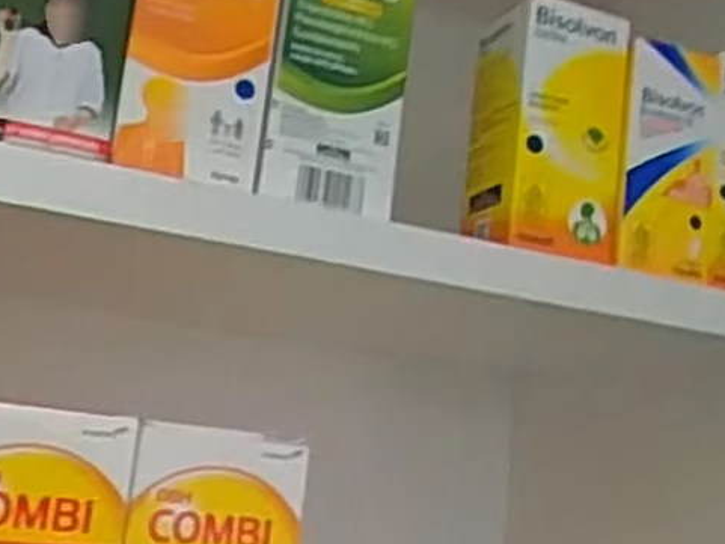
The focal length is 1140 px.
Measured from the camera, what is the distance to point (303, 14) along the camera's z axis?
41.8 cm

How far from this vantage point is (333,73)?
0.421 m

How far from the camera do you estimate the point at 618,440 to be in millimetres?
586

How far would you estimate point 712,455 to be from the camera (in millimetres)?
515

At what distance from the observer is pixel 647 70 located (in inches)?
18.29

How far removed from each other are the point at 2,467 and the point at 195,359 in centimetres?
34.4

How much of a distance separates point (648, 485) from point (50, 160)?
33.3 cm

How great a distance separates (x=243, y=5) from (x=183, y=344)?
331 millimetres

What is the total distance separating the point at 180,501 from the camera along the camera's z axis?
1.264 ft

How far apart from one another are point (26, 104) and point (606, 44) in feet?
0.754

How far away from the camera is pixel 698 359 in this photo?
536 mm

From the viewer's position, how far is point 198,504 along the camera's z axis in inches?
15.24

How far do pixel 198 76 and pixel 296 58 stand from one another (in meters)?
0.036

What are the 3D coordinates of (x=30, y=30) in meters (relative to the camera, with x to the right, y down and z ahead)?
(-0.109, -0.079, 0.384)

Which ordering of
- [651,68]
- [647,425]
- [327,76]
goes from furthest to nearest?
[647,425], [651,68], [327,76]

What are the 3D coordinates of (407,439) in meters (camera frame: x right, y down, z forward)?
(0.028, 0.102, 0.695)

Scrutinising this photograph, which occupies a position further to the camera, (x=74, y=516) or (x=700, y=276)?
(x=700, y=276)

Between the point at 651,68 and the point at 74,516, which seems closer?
the point at 74,516

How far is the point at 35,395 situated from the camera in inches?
27.42

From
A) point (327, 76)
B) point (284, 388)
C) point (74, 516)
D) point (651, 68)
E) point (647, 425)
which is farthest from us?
point (284, 388)

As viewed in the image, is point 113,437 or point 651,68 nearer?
point 113,437

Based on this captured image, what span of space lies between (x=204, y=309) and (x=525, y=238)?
1.021 ft

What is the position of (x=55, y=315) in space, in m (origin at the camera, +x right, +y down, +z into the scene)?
(-0.179, 0.026, 0.681)
